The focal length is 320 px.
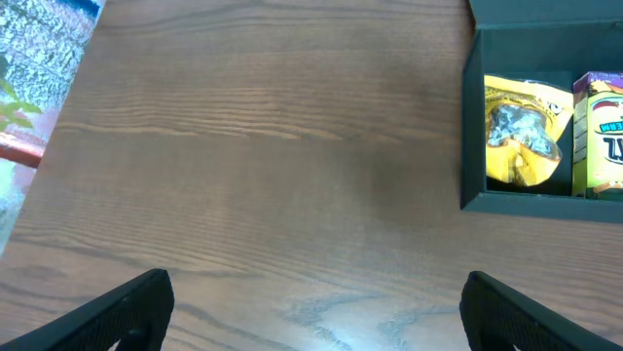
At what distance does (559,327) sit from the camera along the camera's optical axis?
0.061 metres

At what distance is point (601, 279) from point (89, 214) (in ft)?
2.108

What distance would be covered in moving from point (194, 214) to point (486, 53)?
0.415 meters

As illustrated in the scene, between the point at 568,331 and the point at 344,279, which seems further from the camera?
the point at 344,279

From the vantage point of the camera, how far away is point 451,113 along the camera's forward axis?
0.390 meters

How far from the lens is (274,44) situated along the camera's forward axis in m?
0.489

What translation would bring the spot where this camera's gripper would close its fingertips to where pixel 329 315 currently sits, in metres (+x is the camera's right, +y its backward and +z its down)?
(0.018, -0.256, 0.122)

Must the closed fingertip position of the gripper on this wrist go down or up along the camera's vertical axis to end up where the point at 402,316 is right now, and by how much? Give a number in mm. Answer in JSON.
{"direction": "down", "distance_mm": 116}

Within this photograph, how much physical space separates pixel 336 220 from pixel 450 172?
0.476 ft

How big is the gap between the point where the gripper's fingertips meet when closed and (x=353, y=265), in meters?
0.279

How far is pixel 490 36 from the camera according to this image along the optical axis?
1.098 ft

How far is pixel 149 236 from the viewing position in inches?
17.18

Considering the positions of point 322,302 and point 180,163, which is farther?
point 180,163

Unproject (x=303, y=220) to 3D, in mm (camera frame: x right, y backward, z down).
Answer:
(-14, -392, 56)

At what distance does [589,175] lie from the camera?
30.3cm

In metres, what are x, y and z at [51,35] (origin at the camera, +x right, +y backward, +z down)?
(-0.474, -0.563, -0.252)

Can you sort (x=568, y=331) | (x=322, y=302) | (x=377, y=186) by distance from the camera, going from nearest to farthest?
1. (x=568, y=331)
2. (x=322, y=302)
3. (x=377, y=186)

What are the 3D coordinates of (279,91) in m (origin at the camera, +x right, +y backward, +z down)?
(-0.050, -0.459, -0.122)

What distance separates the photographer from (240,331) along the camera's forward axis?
14.52 inches

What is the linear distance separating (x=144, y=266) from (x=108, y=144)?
0.217m

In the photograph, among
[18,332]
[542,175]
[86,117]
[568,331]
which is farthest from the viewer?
[86,117]

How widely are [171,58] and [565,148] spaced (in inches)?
22.73

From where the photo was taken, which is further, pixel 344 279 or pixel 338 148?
pixel 338 148

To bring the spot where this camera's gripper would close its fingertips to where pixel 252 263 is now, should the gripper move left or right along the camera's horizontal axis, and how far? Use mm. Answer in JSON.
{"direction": "left", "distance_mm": 75}

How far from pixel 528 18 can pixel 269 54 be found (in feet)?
1.094

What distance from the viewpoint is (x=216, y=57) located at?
0.509m

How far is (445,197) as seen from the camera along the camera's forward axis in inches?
14.20
